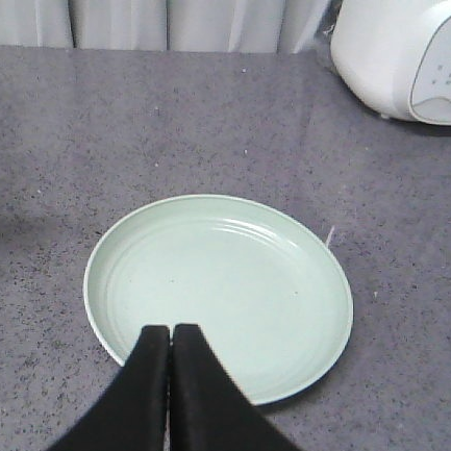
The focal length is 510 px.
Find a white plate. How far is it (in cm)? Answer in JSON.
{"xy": [225, 265], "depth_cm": 42.3}
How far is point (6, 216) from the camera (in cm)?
46.5
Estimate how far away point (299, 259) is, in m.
0.418
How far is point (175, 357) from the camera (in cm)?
9.9
